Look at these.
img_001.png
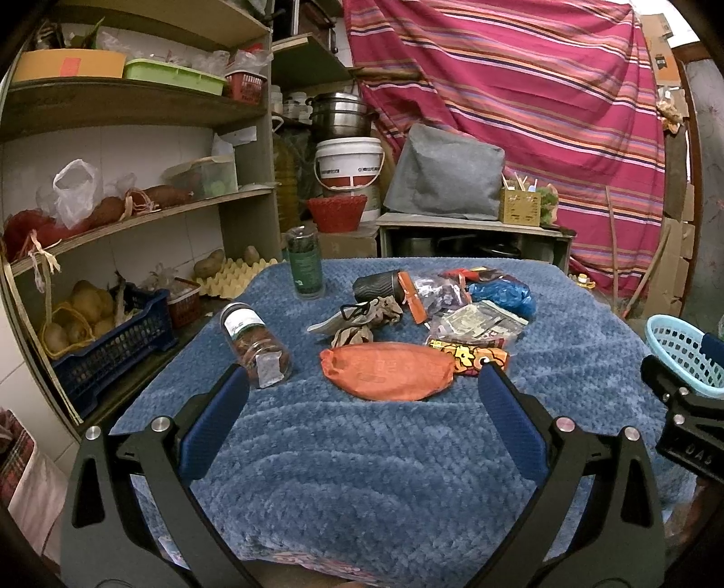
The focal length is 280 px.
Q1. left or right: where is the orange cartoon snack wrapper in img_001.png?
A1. Right.

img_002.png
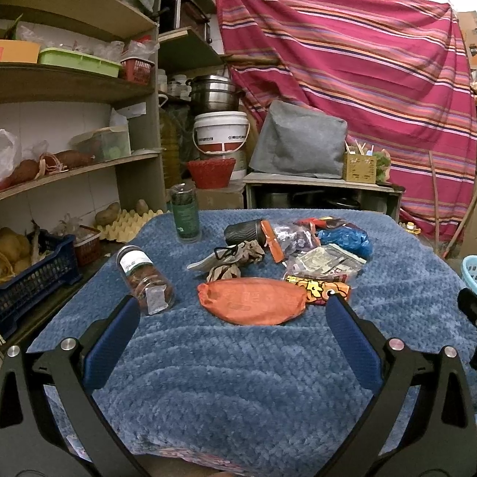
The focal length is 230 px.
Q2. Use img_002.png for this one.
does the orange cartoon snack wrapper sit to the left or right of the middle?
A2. Right.

